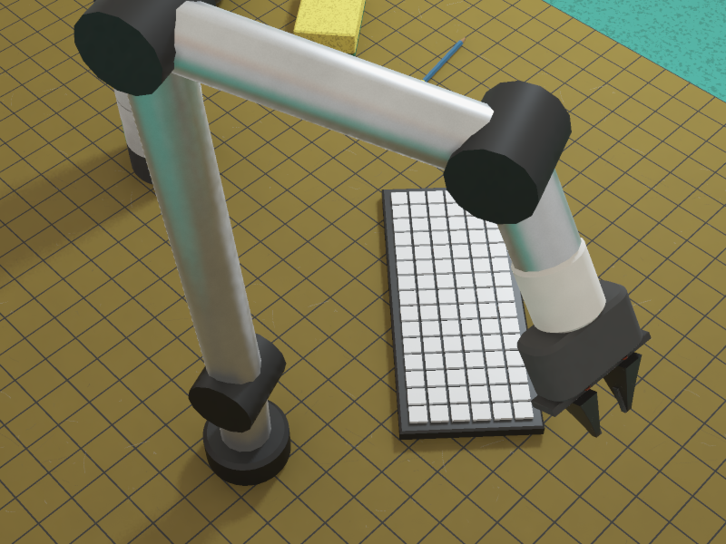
Taking the keyboard at (454,322) as the closer one, how much farther is the pencil at (444,60)?
A: 0.260 metres
B: 0.433 metres
A: 0.260 metres
What's the depth of the spot at pixel (405,390) in this frame?
A: 4.554 metres
B: 0.488 metres
C: 1.027 metres
D: 2.162 metres
C: 1.027 metres
Which would the camera see as farther away: the spot at pixel (583,127) or the spot at pixel (505,208)?
A: the spot at pixel (505,208)
B: the spot at pixel (583,127)
B: the spot at pixel (583,127)
Which is more close to camera, the spot at pixel (253,116) or the spot at pixel (475,322)?
A: the spot at pixel (253,116)
B: the spot at pixel (475,322)
B: the spot at pixel (475,322)
